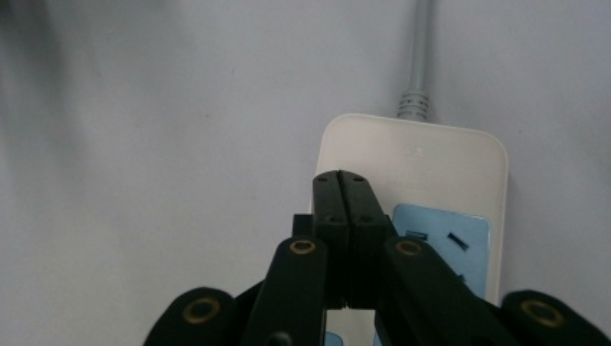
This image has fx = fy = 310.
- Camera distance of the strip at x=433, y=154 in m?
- 0.118 meters
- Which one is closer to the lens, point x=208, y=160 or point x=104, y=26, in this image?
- Point x=208, y=160
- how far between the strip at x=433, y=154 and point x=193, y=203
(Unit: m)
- 0.114 meters
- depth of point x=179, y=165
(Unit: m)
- 0.163 meters
